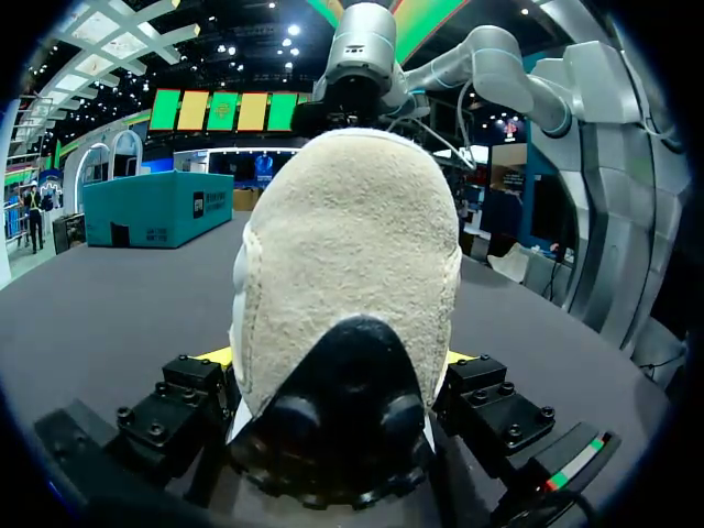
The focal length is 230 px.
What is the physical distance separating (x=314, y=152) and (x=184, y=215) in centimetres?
42.4

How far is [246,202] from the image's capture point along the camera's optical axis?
9.861 ft

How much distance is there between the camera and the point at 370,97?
24.2 centimetres

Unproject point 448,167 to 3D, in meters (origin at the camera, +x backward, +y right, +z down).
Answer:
(-2.415, 1.234, -1.138)

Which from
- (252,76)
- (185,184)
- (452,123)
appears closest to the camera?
(185,184)

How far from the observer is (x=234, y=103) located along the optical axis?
4.200 m

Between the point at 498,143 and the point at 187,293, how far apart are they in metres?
5.067

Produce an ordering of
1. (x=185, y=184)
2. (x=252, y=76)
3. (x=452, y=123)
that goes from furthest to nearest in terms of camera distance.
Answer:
(x=252, y=76) > (x=452, y=123) > (x=185, y=184)

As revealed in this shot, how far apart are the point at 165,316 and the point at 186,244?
27.0 cm

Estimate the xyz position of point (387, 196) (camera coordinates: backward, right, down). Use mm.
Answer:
(-61, 12, -18)

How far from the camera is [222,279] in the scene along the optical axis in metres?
0.251

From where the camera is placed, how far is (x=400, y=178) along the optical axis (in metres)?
0.061

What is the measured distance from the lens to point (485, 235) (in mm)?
3816

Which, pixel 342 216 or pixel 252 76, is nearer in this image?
pixel 342 216

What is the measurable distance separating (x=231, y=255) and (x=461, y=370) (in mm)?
353

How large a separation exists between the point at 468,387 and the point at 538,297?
34.1 centimetres

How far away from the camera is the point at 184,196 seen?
34.8cm

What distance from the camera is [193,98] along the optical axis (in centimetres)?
375.3

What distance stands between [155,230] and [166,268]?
0.135 metres

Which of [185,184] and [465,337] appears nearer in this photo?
[465,337]

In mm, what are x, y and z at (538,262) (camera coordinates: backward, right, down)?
(-840, 940, -4)

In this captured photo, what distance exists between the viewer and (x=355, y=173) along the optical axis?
60 mm

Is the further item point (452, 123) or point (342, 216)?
point (452, 123)
